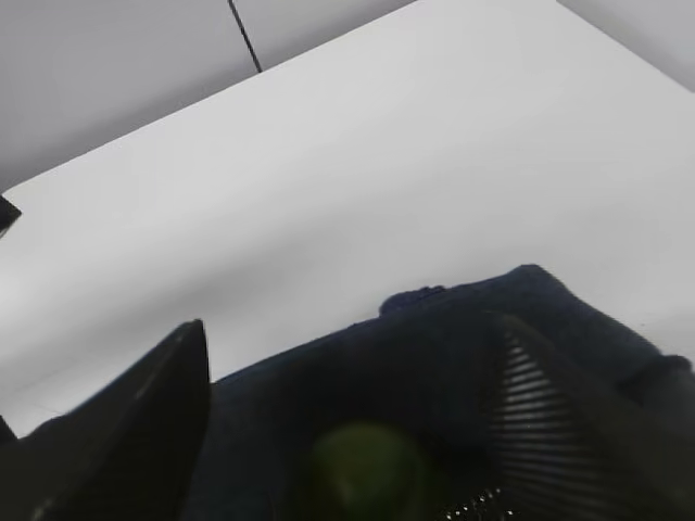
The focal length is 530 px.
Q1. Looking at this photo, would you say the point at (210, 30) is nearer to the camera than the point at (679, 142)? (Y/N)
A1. N

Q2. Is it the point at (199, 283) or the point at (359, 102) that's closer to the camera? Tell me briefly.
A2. The point at (199, 283) is nearer.

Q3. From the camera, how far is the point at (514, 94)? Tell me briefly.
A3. I'd estimate 49.0 centimetres.

